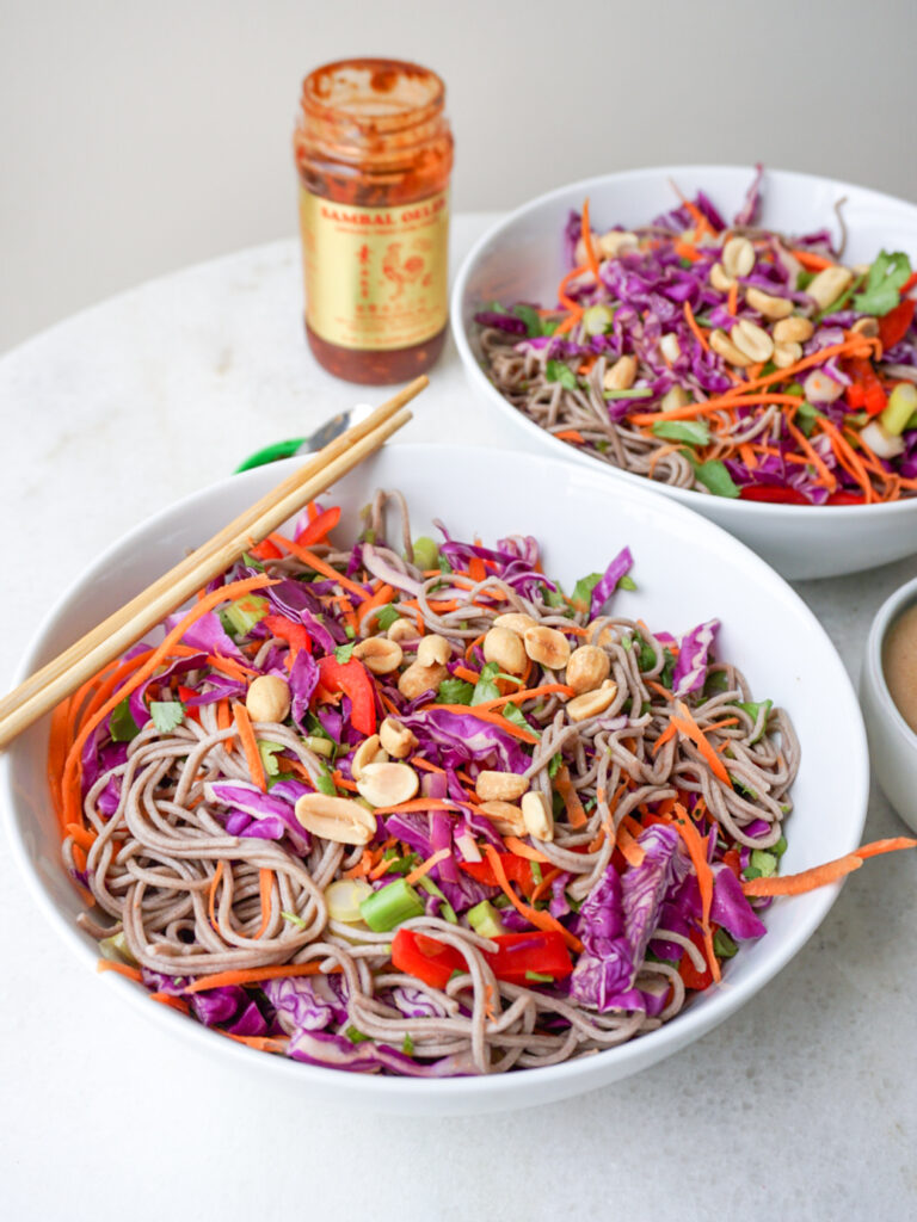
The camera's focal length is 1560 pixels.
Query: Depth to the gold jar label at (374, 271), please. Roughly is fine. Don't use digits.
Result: Fifty-four centimetres.
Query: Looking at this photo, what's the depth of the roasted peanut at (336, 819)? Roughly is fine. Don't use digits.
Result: Thirty-eight centimetres.
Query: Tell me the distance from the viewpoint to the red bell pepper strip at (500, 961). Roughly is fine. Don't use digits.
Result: Thirty-six centimetres.
